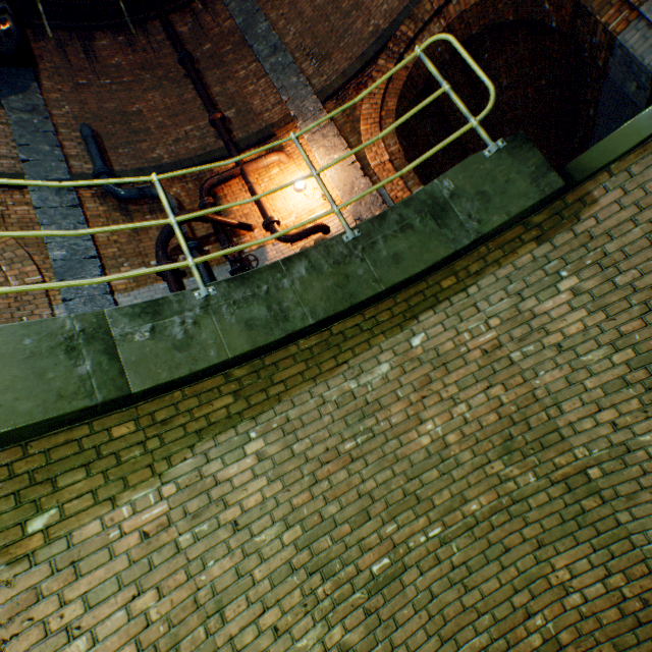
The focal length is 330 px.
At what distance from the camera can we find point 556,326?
114 inches

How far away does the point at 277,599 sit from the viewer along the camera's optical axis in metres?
2.36

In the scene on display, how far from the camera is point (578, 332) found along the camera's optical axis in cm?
284

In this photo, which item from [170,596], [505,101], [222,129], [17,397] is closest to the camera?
[17,397]

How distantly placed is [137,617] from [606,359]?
3925 mm

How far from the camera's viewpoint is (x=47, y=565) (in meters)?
1.93

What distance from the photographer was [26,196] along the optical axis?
5977mm

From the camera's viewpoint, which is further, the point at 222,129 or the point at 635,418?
the point at 222,129

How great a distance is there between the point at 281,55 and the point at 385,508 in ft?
30.9

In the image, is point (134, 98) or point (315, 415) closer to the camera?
point (315, 415)

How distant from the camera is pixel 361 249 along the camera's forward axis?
3.05m

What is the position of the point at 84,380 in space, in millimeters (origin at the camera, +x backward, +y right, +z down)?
(-2172, -1612, 363)

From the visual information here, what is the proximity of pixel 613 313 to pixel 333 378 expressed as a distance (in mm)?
2456

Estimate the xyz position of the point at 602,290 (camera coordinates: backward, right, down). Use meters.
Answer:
(-2.79, 2.36, -0.30)

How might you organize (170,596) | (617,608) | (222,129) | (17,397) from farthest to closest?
1. (222,129)
2. (617,608)
3. (170,596)
4. (17,397)

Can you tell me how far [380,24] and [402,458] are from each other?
339 inches

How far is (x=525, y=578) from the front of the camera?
8.71ft

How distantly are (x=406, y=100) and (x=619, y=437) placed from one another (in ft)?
24.1

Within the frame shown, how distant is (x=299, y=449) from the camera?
9.19 feet

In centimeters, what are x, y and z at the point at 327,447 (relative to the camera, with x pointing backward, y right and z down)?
(-285, 1, 106)

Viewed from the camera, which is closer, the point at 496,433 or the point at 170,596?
the point at 170,596

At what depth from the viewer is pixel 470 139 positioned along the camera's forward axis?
1123cm

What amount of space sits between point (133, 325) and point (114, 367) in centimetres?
35
